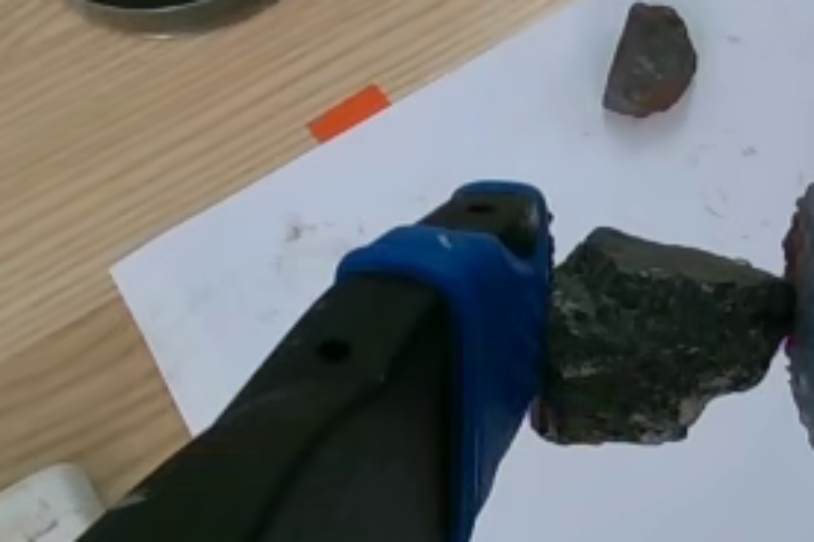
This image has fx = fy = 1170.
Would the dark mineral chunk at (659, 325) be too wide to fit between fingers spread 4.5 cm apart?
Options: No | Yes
No
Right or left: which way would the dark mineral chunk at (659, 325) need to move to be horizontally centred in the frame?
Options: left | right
left
